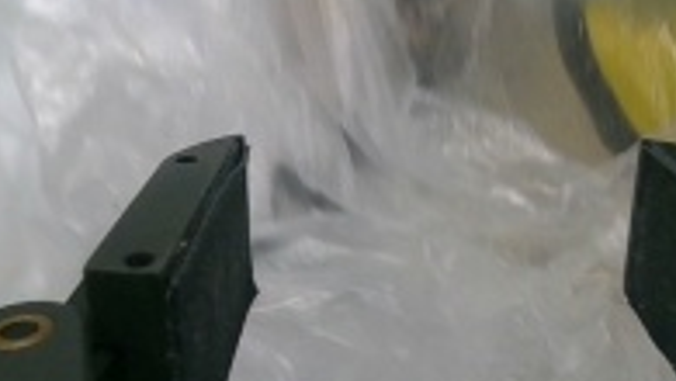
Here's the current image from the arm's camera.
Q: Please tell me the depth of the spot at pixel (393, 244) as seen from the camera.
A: Seen from the camera, the spot at pixel (393, 244) lies at a depth of 155 mm.
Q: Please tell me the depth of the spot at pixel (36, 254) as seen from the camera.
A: Seen from the camera, the spot at pixel (36, 254) lies at a depth of 149 mm.
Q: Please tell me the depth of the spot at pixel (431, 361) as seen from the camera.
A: Seen from the camera, the spot at pixel (431, 361) lies at a depth of 138 mm.
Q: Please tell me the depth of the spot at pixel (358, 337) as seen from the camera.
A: Seen from the camera, the spot at pixel (358, 337) lies at a depth of 140 mm.
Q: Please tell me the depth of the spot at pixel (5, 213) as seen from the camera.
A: Seen from the camera, the spot at pixel (5, 213) lies at a depth of 155 mm.
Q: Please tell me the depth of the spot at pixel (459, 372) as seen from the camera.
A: Seen from the camera, the spot at pixel (459, 372) lies at a depth of 137 mm.
